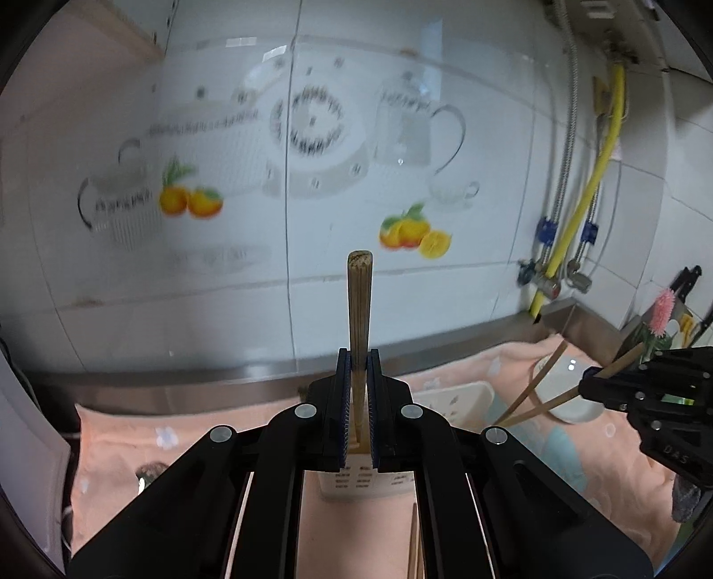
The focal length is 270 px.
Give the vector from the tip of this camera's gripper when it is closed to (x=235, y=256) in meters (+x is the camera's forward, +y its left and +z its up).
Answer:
(0.120, 0.122, 0.066)

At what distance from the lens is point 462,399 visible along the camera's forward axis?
28.2 cm

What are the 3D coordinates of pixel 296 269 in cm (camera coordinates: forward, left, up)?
(28.1, 6.6, 1.9)

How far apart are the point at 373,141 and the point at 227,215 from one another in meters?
0.157

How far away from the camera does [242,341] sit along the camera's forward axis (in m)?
0.298

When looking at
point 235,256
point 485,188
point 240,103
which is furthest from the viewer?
point 485,188

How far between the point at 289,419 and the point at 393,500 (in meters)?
0.303

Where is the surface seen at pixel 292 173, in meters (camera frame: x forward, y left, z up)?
(0.233, 0.062, 0.105)

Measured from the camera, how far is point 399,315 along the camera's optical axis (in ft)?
1.179

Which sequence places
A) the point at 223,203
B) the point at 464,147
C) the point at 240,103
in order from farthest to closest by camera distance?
the point at 464,147 → the point at 223,203 → the point at 240,103

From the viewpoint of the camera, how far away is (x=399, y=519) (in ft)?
0.792

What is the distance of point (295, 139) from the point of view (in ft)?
0.715

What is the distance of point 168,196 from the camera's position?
0.651 ft

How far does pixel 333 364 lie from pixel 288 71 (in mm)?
329

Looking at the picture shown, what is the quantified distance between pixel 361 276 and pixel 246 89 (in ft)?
0.718

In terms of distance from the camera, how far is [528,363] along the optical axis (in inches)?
18.21

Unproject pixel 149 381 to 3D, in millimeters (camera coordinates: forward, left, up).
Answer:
(257, 265, -119)

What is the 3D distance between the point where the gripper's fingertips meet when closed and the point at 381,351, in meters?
0.239

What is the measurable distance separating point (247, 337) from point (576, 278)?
565mm

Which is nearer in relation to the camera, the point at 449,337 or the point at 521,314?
the point at 449,337

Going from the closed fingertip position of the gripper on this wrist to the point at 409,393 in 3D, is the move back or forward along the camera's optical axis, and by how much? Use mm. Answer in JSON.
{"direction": "back", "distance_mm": 40}

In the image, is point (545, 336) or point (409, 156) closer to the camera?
point (409, 156)

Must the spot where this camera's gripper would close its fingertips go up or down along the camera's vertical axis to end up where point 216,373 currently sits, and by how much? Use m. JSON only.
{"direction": "down", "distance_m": 0.071}

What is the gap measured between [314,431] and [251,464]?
2.3 cm

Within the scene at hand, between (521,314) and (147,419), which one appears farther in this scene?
(521,314)

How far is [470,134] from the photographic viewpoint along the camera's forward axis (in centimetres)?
26.8

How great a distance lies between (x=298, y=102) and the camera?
0.201 metres
